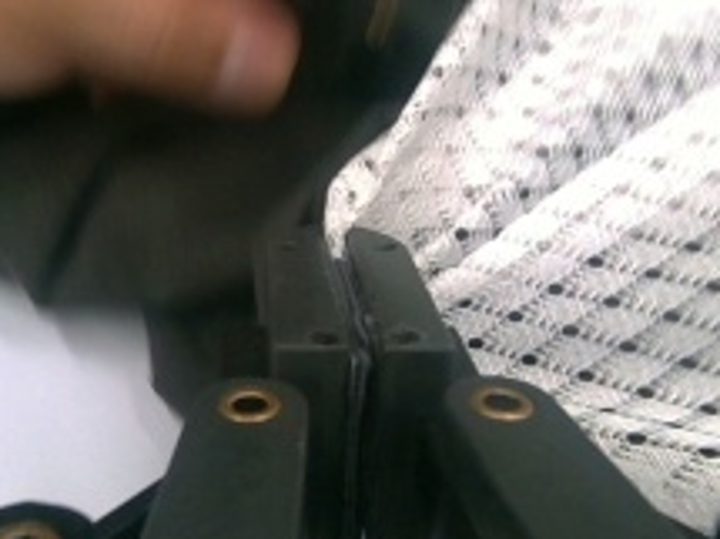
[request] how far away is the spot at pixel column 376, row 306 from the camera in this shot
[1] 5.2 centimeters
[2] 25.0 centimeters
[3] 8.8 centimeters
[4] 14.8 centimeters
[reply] [3] 8.8 centimeters
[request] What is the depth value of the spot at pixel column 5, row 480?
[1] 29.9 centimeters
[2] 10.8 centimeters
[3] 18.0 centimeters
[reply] [3] 18.0 centimeters
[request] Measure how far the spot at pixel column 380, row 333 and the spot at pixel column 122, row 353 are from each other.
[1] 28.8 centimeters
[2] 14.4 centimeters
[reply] [2] 14.4 centimeters
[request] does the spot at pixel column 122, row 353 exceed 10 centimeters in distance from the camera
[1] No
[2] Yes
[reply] [2] Yes
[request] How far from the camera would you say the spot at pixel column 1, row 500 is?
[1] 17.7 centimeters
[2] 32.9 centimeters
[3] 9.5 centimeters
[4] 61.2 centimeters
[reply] [1] 17.7 centimeters
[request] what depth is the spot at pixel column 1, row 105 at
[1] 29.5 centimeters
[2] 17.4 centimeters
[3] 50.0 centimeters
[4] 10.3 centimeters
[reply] [2] 17.4 centimeters
